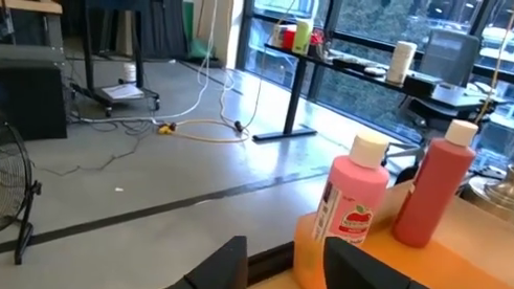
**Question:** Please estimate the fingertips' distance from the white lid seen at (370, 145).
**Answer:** 19.1 cm

